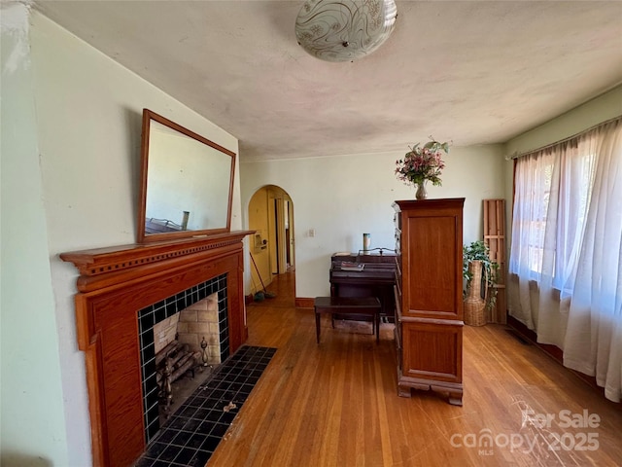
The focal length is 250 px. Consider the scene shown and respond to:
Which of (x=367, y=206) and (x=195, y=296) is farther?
(x=367, y=206)

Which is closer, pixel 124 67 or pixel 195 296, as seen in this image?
pixel 124 67

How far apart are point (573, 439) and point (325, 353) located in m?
1.89

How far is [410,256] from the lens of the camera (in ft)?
6.40

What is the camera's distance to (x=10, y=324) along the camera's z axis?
1191 millimetres

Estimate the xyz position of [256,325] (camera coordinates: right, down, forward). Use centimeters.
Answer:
(-76, 127, 344)

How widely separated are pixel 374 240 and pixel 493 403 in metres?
2.29

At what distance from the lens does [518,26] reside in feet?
4.05

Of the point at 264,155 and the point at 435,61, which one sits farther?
the point at 264,155

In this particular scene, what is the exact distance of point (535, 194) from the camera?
2.76 m

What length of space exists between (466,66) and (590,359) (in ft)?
8.08

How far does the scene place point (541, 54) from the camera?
147cm

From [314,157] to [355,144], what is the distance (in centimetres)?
81

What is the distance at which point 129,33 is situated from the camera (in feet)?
4.04

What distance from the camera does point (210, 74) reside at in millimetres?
1590

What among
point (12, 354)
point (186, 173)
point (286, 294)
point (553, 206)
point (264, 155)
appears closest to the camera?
point (12, 354)

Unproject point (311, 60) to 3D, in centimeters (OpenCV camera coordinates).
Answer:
(0, -101, 146)

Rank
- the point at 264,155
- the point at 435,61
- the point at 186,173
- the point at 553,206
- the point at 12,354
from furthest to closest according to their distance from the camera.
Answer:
the point at 264,155, the point at 553,206, the point at 186,173, the point at 435,61, the point at 12,354

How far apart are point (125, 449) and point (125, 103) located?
2.05 m

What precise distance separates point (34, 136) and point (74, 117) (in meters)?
0.21

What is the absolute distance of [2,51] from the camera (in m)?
1.09

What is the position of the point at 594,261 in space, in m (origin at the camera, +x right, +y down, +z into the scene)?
(2.20, 0.22, 1.93)

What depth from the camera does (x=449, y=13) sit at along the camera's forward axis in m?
1.14
